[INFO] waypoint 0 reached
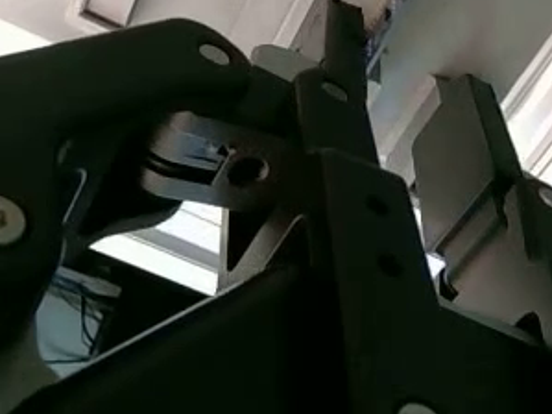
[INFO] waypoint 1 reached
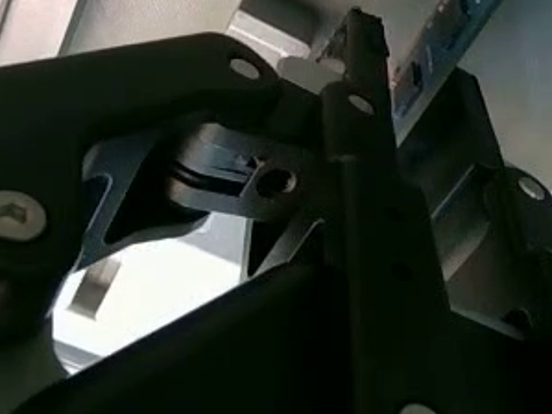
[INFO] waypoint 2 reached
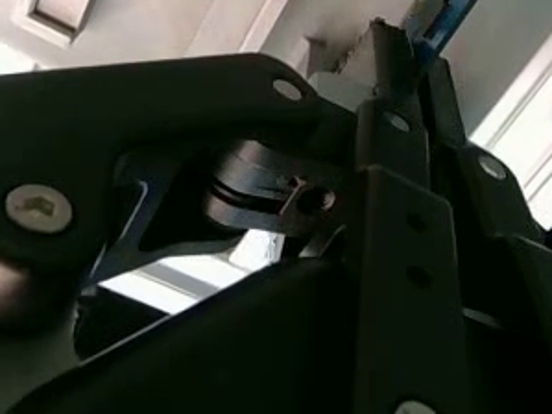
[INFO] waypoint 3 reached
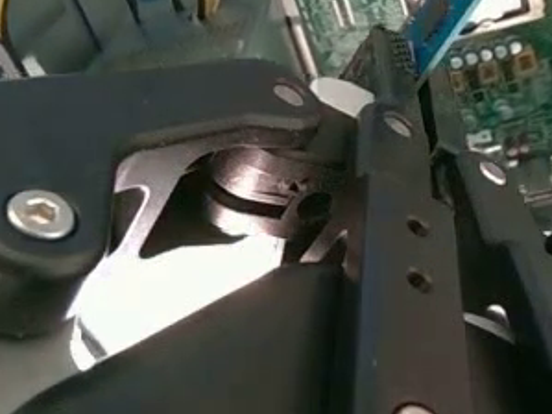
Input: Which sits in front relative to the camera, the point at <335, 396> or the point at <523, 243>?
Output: the point at <335, 396>
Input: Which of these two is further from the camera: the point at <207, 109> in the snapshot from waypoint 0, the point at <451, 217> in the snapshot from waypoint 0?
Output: the point at <451, 217> in the snapshot from waypoint 0
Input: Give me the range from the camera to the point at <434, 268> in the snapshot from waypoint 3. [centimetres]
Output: 8.9 centimeters
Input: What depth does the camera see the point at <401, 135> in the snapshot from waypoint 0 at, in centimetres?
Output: 24.8 centimeters
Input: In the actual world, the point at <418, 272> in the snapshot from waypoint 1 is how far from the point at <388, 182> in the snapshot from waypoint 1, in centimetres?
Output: 1.7 centimeters
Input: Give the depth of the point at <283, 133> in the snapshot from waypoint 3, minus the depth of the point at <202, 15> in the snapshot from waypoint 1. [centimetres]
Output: -4.6 centimeters
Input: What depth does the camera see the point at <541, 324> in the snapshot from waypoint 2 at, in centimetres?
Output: 8.8 centimeters
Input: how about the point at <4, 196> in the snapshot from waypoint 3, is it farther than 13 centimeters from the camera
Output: no
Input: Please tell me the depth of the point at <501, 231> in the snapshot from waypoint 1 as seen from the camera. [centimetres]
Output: 11.5 centimeters
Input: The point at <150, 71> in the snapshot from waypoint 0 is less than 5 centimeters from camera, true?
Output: no
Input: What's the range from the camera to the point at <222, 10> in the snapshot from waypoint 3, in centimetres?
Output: 34.5 centimeters
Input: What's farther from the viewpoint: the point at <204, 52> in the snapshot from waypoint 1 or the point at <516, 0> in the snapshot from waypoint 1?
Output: the point at <516, 0> in the snapshot from waypoint 1
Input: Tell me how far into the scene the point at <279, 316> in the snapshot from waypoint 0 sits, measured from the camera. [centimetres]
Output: 8.1 centimeters
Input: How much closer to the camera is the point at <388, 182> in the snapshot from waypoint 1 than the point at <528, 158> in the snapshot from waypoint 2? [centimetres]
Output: 13.5 centimeters
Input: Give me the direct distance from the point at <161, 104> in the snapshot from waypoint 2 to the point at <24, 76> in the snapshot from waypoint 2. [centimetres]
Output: 1.8 centimeters
